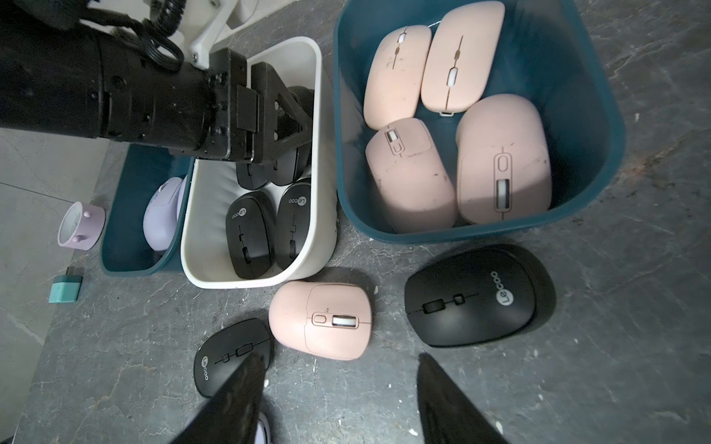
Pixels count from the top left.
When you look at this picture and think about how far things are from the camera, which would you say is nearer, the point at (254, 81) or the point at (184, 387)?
The point at (254, 81).
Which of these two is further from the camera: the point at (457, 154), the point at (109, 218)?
The point at (109, 218).
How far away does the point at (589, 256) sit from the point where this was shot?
0.172 m.
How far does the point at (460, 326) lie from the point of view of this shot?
0.171 m.
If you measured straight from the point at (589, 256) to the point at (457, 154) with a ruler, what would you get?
0.111 m.
